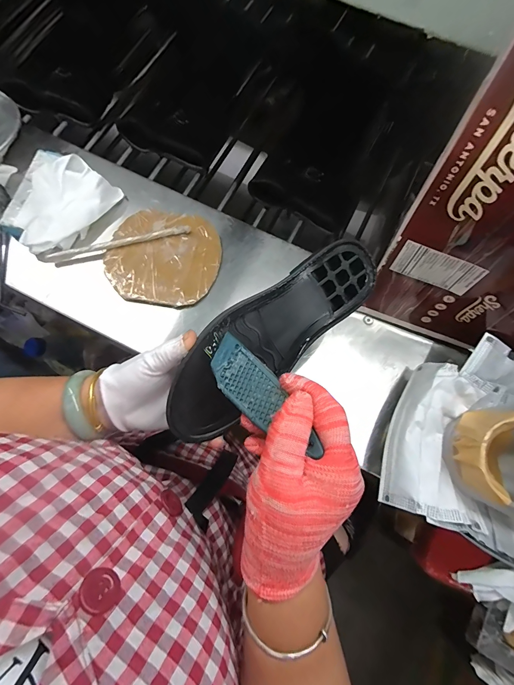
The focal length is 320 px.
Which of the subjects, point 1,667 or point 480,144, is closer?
point 1,667

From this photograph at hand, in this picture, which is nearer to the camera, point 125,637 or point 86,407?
point 125,637

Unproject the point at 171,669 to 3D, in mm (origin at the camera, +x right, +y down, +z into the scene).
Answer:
(-51, 194, 191)

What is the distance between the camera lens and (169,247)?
451mm

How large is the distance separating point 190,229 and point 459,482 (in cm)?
45.4

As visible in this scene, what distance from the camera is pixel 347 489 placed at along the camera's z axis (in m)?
0.182

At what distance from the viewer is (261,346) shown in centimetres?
28.2

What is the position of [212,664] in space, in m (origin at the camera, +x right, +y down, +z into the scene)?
(-0.028, 0.204, 0.204)

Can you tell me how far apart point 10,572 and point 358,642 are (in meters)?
1.066

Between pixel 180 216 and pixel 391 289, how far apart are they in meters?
0.309

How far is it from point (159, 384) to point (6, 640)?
17.4 centimetres

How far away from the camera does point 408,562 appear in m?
0.874

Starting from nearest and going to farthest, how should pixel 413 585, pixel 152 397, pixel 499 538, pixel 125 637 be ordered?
1. pixel 125 637
2. pixel 152 397
3. pixel 499 538
4. pixel 413 585

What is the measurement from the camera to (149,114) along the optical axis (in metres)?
0.526

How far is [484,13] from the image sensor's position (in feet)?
0.670

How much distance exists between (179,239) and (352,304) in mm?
275

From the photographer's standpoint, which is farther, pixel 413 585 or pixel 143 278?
pixel 413 585

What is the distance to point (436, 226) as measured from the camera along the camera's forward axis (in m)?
0.295

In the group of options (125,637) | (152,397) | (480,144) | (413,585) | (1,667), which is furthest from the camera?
(413,585)

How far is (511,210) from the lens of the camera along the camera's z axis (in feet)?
0.828

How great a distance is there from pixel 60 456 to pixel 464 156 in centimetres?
37.4

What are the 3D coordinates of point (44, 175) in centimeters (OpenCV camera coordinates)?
(-30.0, -23.7, 45.6)

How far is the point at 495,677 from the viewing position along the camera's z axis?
339 mm
